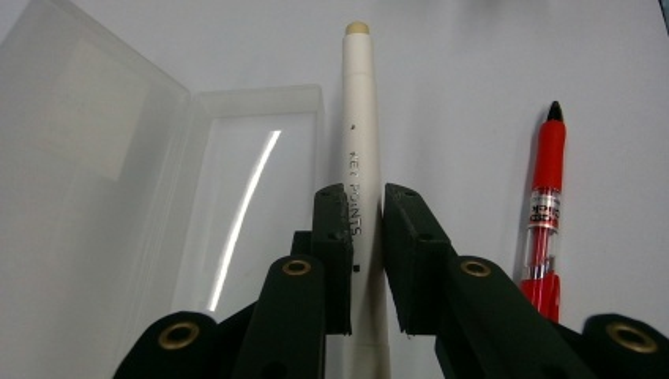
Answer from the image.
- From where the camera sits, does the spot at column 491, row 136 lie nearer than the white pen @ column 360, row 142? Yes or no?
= No
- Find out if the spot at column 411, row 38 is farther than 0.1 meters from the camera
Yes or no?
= Yes
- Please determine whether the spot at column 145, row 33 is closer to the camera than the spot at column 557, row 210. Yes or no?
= No
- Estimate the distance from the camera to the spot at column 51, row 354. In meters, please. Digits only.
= 0.126
